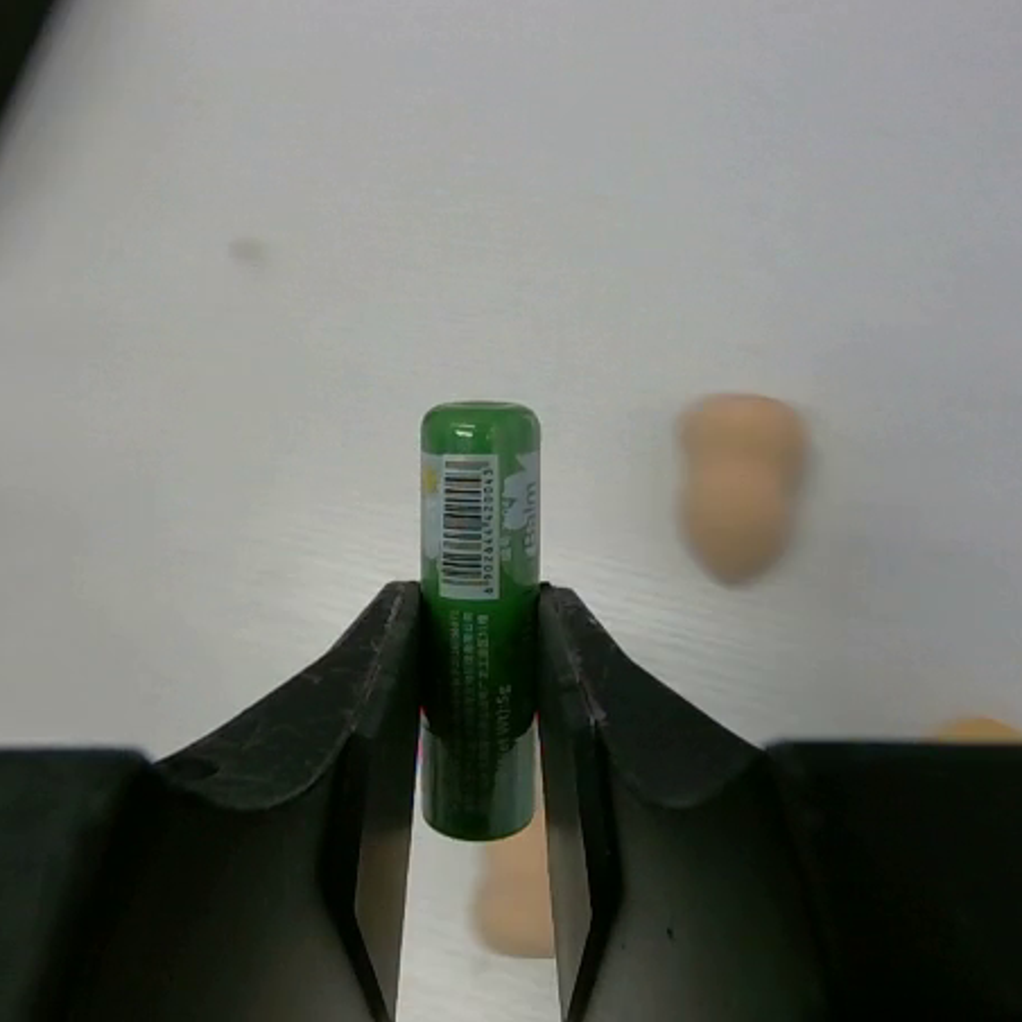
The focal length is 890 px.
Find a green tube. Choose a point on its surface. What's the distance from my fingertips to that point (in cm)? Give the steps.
Where the fingertips would meet: pixel (478, 605), depth ~ 14.9 cm
Green tube: pixel (478, 444), depth ~ 12.4 cm
Forward = object depth - fingertip depth = 12.4 - 14.9 = -2.5 cm
Right of the fingertips ~ 0.0 cm
Down from the fingertips ~ -2.6 cm
Distance = sqrt(forward**2 + right**2 + down**2) = sqrt((-2.5)**2 + 0.0**2 + (-2.6)**2) = 3.6 cm
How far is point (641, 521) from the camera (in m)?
0.29
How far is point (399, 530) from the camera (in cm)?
31.2
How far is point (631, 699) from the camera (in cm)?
9.2
